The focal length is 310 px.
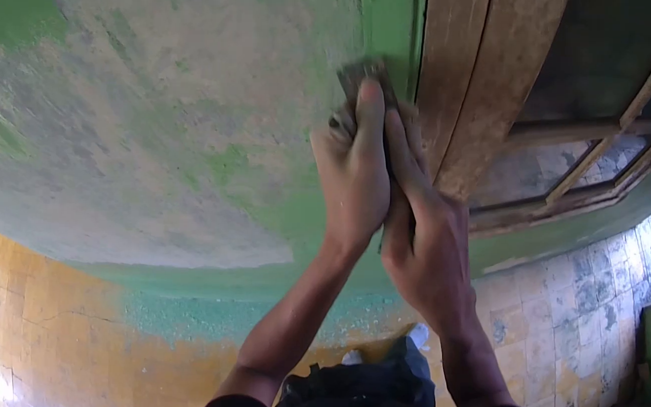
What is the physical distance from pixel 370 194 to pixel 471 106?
0.484 ft

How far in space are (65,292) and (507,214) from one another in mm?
2430

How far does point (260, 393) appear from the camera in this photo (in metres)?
0.284

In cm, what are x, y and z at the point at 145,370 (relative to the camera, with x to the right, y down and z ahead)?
(-94.3, 94.5, 128.0)

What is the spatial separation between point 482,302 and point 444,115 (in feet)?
4.707

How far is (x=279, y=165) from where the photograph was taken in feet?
1.103

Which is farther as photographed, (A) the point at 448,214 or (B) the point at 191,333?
(B) the point at 191,333

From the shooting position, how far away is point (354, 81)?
0.218 meters

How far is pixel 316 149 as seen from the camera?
9.11 inches

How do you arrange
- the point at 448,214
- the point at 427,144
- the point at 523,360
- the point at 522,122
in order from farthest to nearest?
the point at 523,360 → the point at 522,122 → the point at 427,144 → the point at 448,214

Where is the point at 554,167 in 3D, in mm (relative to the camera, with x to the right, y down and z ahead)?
(1533, -188, 1618)

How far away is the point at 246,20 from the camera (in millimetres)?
169

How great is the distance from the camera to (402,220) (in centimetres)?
22.6

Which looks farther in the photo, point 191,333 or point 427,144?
point 191,333

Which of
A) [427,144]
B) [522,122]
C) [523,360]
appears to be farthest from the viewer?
[523,360]

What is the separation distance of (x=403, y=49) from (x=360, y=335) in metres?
1.427

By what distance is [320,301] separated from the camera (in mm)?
283

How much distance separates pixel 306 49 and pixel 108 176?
0.310 meters

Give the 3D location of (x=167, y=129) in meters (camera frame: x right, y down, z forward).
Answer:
(-0.152, -0.069, 0.262)

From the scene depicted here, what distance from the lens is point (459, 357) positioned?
0.890 ft

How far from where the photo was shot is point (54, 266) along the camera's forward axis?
5.085 ft

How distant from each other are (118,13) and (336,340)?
1508 mm
